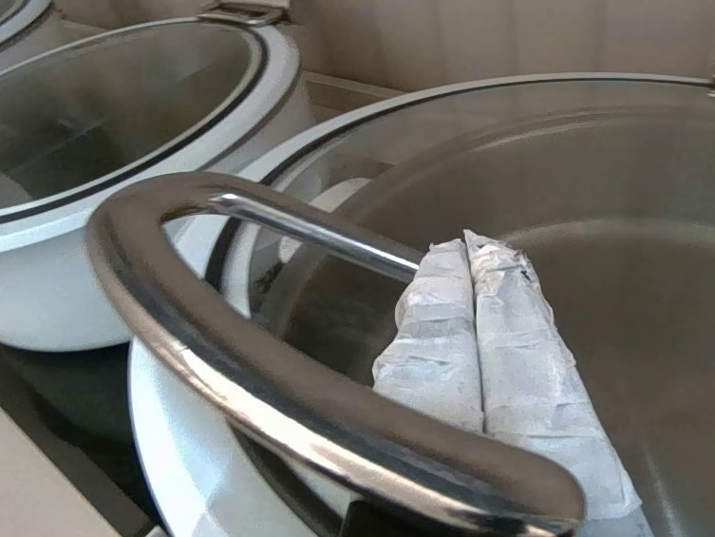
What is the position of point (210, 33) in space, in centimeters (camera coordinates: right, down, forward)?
(-12.5, -20.1, 54.4)

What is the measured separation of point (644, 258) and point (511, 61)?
0.830 ft

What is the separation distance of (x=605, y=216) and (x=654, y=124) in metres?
0.051

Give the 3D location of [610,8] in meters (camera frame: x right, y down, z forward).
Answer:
(0.174, -0.180, 0.408)

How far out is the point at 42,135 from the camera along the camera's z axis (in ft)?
1.837

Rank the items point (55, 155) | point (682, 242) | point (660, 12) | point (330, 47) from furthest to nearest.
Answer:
point (330, 47)
point (55, 155)
point (660, 12)
point (682, 242)

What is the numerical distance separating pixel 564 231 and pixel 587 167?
35 millimetres

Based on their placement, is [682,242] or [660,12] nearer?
[682,242]

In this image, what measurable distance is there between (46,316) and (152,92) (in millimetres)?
248

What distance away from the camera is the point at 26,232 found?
367 millimetres

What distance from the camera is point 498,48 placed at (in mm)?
493

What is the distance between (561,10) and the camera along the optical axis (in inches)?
17.12

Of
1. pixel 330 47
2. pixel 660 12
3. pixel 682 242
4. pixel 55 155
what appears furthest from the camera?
pixel 330 47

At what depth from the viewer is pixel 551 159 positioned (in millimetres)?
308

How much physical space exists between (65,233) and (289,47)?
22.0 centimetres

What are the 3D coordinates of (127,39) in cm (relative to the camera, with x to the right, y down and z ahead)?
(-20.6, -20.7, 57.9)

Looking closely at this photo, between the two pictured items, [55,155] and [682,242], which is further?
[55,155]

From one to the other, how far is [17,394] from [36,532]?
12.1 cm

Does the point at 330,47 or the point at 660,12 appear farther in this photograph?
the point at 330,47

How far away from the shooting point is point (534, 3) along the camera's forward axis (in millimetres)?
449

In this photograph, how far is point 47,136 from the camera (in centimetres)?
56.3

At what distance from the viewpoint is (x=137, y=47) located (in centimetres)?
57.8

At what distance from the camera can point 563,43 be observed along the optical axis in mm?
447
